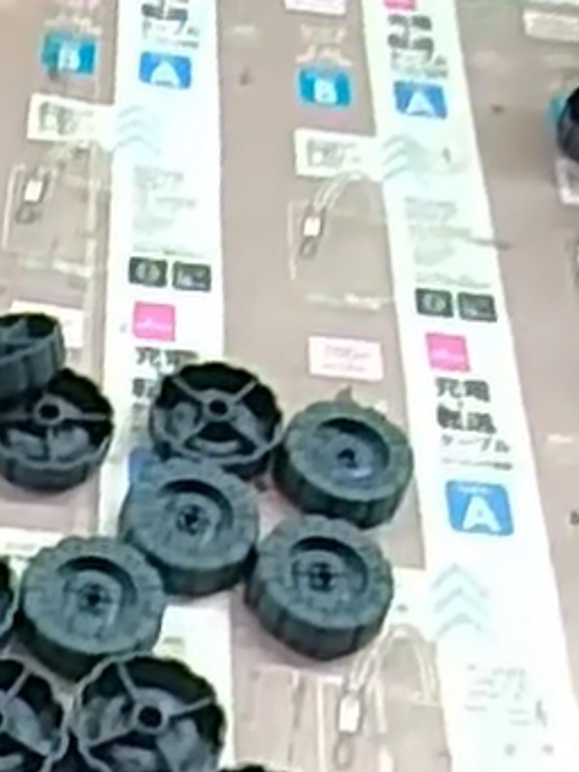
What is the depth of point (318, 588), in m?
0.45
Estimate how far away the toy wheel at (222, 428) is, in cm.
48.4
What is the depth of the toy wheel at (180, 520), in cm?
45.7
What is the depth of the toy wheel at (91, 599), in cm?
43.5
